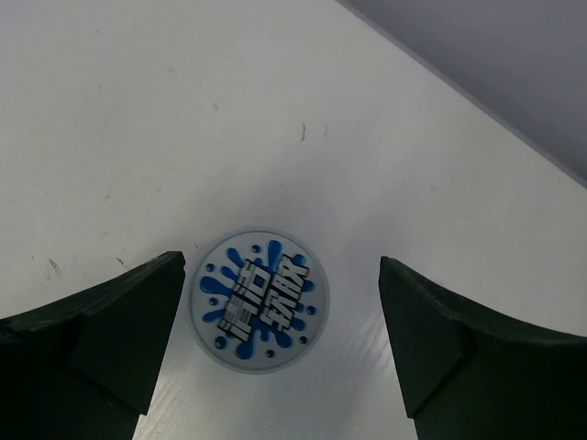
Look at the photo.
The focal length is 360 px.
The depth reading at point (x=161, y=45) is two hundred fifty millimetres.
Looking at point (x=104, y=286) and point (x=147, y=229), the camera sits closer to point (x=104, y=286).
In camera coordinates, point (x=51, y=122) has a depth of two hundred twenty millimetres.
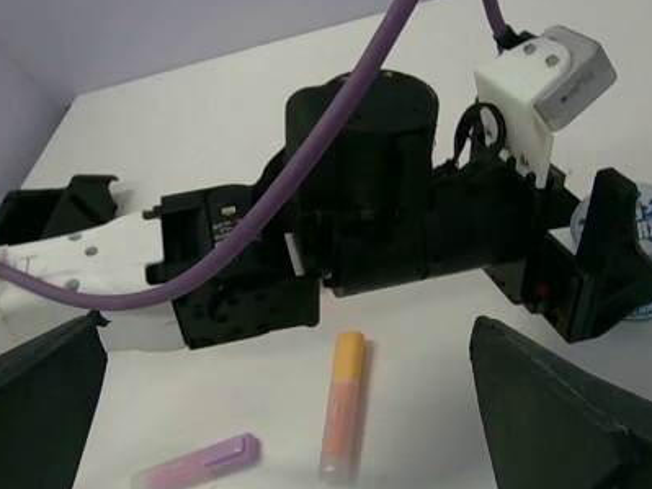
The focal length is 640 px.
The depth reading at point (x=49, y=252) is three hundred twenty-two millimetres.
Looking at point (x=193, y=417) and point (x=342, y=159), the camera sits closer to point (x=342, y=159).
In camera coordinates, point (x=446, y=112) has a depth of six hundred forty millimetres.
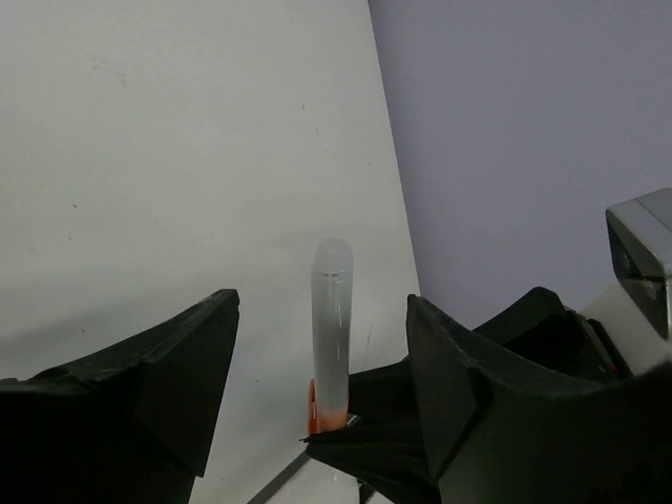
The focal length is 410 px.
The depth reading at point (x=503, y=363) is eighty-three millimetres.
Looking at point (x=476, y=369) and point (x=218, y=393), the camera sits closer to point (x=476, y=369).
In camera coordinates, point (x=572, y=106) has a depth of six hundred sixty-six millimetres.
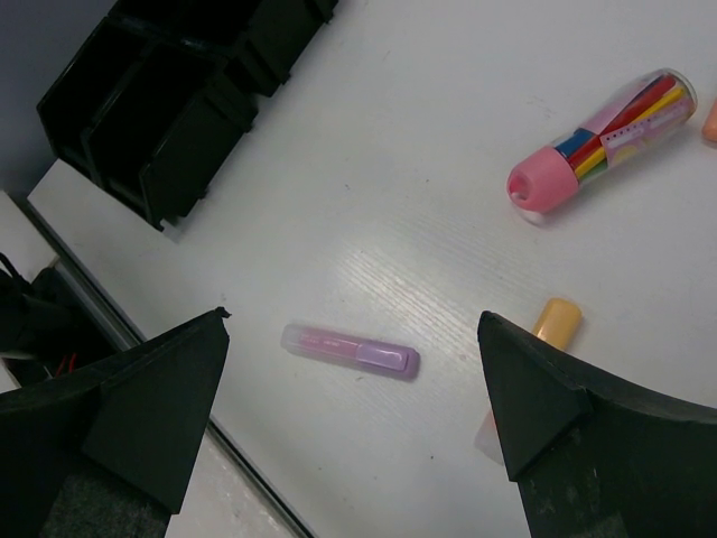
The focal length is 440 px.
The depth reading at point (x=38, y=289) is five hundred eight millimetres.
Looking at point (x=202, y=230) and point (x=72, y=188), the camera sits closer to point (x=202, y=230).
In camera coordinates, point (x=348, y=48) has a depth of four hundred seventy-eight millimetres.
